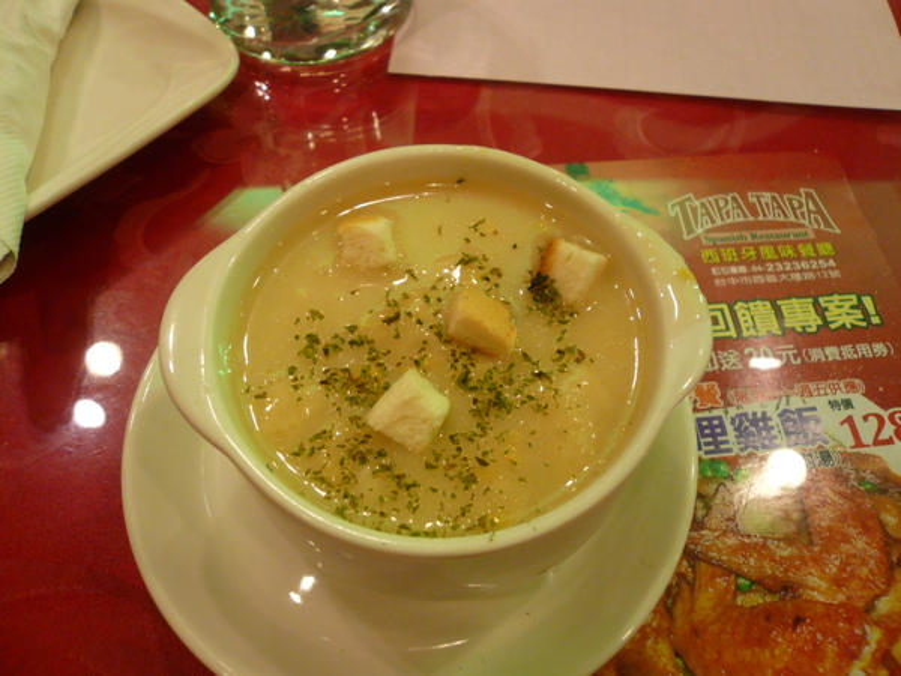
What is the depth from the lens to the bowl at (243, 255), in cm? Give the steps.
Opposite edges: (273, 200), (591, 536)
True span across the view ≈ 12.2 cm
Apparent span = √((591 - 273)² + (536 - 200)²) = 463 px
Focal length ≈ 730 px
Distance = focal length × true span / apparent span = 730 × 12.2 / 463 = 19.2 cm
